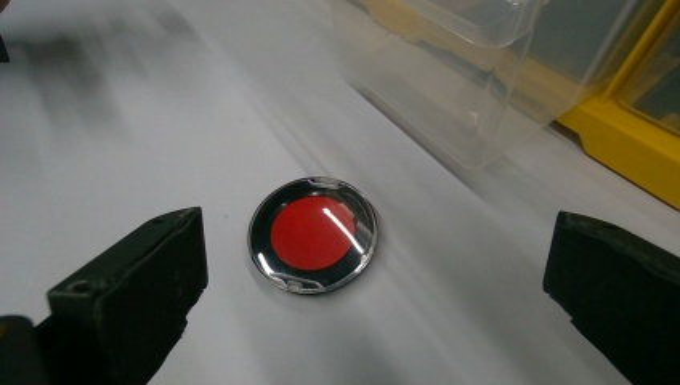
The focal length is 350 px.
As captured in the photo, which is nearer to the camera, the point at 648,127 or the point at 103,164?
the point at 648,127

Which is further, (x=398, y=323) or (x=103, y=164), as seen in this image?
(x=103, y=164)

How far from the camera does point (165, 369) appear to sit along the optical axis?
144mm

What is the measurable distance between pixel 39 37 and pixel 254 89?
9.08 inches

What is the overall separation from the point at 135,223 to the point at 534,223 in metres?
0.207

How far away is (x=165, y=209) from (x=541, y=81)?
19.3 centimetres

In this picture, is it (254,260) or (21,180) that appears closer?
(254,260)

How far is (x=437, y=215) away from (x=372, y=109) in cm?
8.6

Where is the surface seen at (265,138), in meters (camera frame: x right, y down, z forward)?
(-0.046, -0.033, 0.218)

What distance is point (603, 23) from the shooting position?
137 millimetres

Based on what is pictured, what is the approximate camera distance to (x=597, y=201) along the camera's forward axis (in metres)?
0.175

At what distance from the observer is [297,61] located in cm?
26.4

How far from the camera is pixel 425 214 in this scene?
17.8 centimetres

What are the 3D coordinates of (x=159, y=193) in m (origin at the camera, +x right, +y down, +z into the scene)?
(-0.103, 0.001, 0.199)

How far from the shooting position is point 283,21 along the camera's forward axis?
300mm

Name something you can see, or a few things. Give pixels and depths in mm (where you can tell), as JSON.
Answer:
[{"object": "disc", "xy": [311, 235], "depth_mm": 167}, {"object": "drawer wall", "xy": [449, 89]}]

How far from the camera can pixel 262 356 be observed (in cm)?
14.4

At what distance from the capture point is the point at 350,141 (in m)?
0.211
